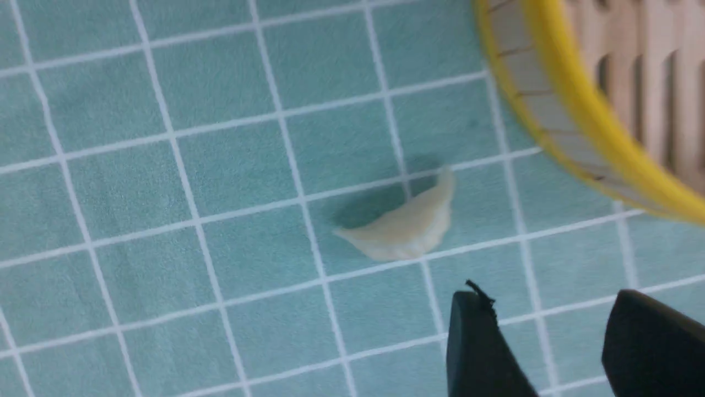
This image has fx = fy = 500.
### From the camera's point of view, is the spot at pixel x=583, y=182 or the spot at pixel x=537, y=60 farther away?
The spot at pixel x=583, y=182

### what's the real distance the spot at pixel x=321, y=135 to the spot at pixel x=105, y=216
0.103 meters

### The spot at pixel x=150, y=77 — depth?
0.219 meters

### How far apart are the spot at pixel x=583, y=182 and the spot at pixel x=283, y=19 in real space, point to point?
0.159 meters

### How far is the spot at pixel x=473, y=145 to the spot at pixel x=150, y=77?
0.149 meters

